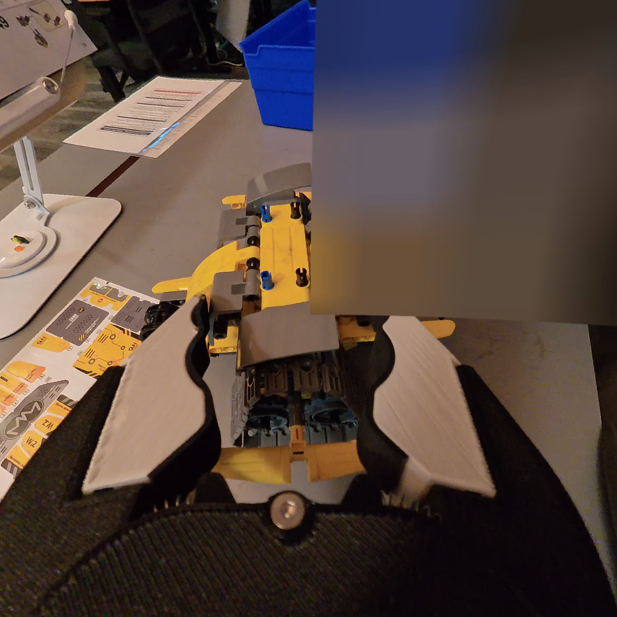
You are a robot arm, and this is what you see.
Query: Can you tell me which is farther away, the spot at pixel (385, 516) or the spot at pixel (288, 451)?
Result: spot at pixel (288, 451)
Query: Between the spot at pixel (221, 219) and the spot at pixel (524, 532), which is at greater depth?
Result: spot at pixel (221, 219)
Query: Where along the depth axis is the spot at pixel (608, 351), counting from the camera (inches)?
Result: 9.4
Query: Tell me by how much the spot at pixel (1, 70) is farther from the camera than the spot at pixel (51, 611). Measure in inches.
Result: 7.9
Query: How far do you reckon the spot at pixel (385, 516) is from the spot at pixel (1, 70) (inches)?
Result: 15.7
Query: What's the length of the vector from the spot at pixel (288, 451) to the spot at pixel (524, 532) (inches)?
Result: 3.5
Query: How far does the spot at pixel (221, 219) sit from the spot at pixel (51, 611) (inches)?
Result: 6.7
